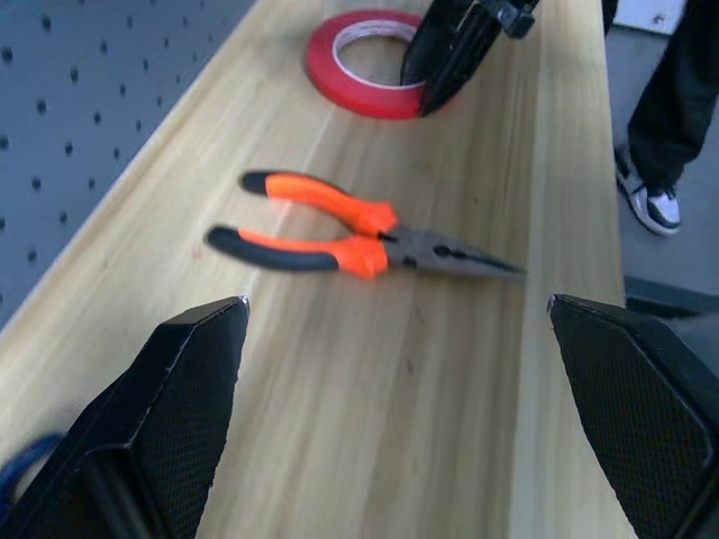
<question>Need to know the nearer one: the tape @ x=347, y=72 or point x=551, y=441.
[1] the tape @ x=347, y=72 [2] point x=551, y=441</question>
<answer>[2]</answer>
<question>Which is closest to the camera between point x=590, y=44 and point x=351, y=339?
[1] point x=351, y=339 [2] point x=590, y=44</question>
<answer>[1]</answer>
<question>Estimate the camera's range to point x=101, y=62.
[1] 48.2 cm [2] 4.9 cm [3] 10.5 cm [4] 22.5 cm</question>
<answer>[4]</answer>
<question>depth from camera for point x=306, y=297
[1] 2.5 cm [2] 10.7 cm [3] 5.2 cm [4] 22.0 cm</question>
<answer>[4]</answer>
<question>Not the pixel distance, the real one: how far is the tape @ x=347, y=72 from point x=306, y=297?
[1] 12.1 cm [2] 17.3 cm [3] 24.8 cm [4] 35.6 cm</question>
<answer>[2]</answer>
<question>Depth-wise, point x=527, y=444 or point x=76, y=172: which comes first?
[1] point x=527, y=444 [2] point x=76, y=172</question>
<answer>[1]</answer>
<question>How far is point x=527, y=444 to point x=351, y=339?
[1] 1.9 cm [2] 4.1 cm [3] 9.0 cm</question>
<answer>[3]</answer>
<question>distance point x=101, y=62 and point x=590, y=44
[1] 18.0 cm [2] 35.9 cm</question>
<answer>[2]</answer>
